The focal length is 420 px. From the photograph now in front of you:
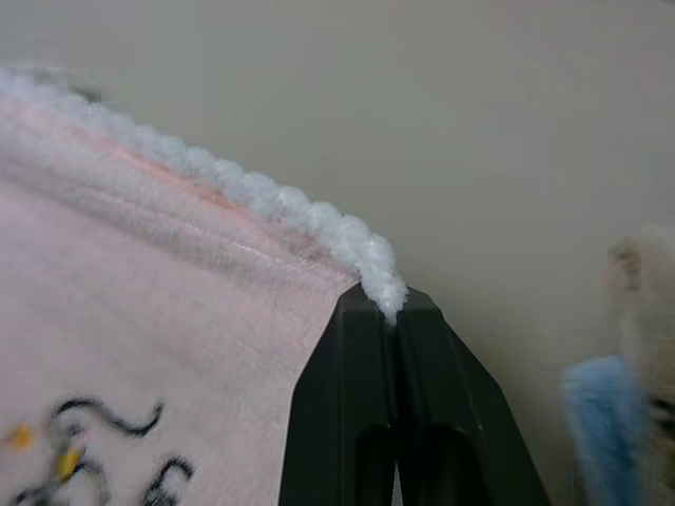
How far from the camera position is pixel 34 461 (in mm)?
124

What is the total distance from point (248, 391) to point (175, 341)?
0.03 meters

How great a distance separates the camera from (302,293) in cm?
11.2

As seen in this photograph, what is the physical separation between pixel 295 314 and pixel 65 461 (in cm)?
8.4

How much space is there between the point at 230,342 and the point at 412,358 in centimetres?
6.5

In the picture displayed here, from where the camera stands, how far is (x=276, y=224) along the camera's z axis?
0.12m

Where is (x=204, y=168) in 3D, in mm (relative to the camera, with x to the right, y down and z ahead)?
(-39, -26, 127)

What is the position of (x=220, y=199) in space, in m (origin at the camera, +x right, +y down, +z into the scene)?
(-0.033, -0.016, 0.124)

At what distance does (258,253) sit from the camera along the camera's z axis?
0.12 metres

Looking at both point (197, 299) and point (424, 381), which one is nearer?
point (424, 381)

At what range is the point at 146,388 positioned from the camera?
0.407 feet

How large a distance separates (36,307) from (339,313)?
0.12 metres

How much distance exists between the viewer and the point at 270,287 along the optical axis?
0.378 ft

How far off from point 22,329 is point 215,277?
0.07 m

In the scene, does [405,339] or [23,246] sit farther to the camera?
[23,246]

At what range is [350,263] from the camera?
101 millimetres

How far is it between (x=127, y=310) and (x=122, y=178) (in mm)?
42

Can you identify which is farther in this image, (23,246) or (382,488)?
(23,246)

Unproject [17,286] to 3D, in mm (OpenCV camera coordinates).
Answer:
(-108, 11, 140)

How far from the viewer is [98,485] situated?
4.71 inches

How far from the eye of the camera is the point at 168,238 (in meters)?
0.13
